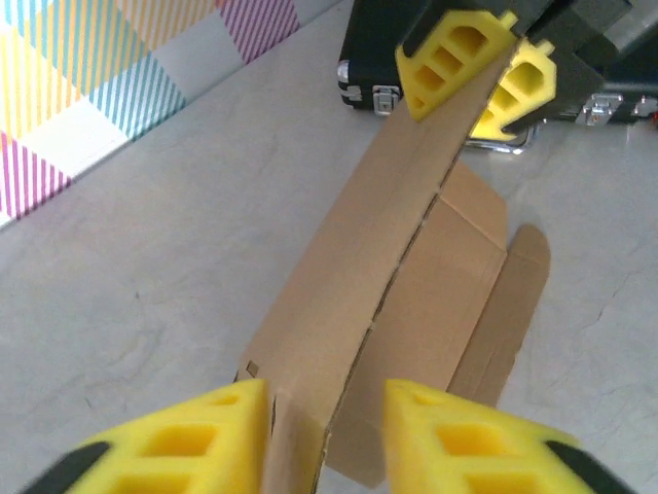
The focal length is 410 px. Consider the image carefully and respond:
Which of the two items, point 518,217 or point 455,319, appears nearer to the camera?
point 455,319

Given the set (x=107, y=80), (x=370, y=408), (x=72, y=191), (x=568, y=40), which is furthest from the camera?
(x=72, y=191)

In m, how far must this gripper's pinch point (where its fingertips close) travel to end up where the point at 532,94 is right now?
0.106

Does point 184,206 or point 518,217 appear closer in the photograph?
point 518,217

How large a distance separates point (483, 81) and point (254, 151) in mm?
376

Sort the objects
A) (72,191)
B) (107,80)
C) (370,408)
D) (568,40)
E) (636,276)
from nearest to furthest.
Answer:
(568,40) < (370,408) < (636,276) < (107,80) < (72,191)

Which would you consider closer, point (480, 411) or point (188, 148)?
point (480, 411)

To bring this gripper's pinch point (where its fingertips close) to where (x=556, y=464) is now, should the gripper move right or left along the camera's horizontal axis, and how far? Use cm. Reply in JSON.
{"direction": "right", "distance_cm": 3.3}

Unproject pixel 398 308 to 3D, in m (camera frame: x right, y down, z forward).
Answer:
(0.061, 0.049, 0.328)

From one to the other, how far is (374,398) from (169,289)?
241mm

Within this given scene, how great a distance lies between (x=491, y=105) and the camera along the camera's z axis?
0.134 m

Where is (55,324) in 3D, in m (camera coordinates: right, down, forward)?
(-0.293, 0.084, 0.437)

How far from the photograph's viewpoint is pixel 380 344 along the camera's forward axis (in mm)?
320

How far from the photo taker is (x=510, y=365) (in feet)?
1.093

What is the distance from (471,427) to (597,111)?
0.400 metres

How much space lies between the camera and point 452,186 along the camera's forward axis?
346mm

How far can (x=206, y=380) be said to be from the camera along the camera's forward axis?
383mm

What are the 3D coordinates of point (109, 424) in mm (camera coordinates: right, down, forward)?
(-206, 170, 386)

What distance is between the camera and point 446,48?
122 millimetres

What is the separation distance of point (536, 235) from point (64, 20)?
483 mm

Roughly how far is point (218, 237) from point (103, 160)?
207mm

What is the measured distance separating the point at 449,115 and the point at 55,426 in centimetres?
46.3

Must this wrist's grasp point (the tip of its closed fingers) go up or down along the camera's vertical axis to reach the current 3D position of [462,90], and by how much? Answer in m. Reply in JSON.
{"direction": "up", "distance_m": 0.086}

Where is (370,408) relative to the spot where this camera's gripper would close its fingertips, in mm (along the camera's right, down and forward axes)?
(37, 91, 225)

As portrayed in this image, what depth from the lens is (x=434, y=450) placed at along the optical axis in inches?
2.42

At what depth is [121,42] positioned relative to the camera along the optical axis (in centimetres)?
41.8

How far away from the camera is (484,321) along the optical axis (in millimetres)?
344
